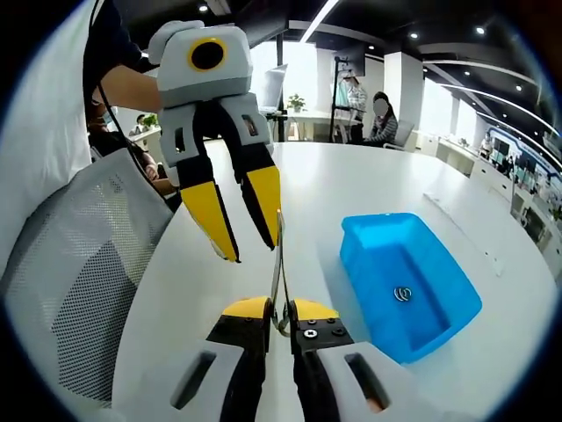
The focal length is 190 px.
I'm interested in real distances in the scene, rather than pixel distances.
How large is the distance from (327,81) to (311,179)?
13.574 feet

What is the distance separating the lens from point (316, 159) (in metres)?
0.539

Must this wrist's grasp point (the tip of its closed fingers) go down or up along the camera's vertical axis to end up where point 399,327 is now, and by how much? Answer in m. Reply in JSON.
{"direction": "down", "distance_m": 0.019}

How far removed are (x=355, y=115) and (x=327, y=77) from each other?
2.250 meters

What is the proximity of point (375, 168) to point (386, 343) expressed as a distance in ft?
1.661

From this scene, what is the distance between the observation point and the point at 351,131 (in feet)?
6.897

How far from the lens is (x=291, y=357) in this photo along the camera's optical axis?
12.5 centimetres

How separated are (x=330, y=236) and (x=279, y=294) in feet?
0.381

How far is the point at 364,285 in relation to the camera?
0.157 m

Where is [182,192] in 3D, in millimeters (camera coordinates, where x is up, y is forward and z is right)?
(13, 95, -57)

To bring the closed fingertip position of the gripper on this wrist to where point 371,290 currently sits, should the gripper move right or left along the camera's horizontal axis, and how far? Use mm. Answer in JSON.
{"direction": "right", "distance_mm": 77}

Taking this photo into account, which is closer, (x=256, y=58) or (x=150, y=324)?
(x=150, y=324)

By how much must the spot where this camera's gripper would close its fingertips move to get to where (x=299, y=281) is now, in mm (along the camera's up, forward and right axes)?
(-12, 69, 15)

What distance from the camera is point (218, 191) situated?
3.99 inches

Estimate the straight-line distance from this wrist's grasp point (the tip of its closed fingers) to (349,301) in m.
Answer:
0.085

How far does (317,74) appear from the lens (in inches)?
124.55

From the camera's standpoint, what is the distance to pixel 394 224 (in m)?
0.215

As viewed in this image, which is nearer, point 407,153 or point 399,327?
point 399,327

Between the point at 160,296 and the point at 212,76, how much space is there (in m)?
0.223

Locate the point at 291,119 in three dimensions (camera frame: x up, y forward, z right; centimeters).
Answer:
(114.4, 201.0, 11.7)

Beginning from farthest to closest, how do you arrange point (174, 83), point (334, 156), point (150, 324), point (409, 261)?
point (334, 156) > point (409, 261) > point (150, 324) > point (174, 83)

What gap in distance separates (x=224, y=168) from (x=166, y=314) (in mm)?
406

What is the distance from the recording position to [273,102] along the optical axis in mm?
741

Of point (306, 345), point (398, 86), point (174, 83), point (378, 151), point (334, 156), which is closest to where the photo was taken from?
point (306, 345)

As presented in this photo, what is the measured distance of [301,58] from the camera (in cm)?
294.9

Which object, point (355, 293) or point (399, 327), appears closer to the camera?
point (399, 327)

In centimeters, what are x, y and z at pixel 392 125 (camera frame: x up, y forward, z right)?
(100.1, 162.8, 123.7)
